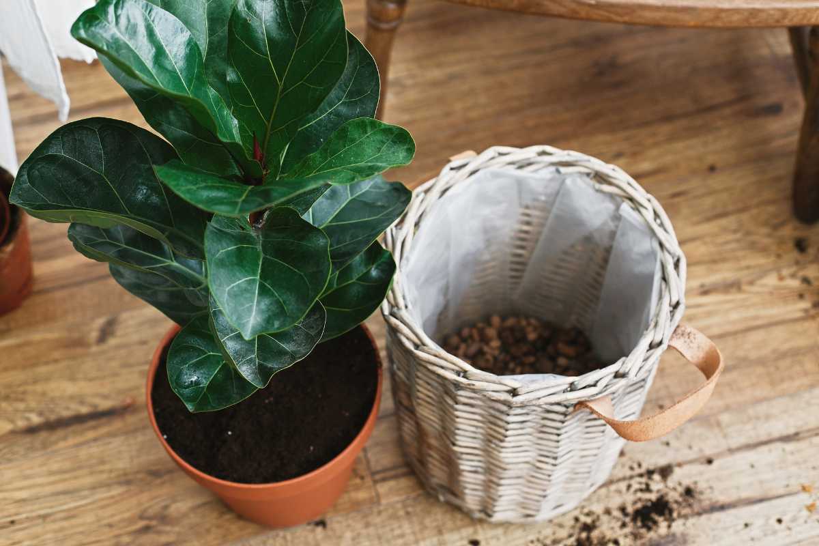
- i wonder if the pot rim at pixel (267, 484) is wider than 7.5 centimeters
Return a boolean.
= True
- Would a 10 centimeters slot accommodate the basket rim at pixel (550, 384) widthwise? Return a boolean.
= False
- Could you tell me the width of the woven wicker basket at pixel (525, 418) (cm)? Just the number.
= 25.2
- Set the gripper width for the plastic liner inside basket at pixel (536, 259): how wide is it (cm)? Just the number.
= 22.4
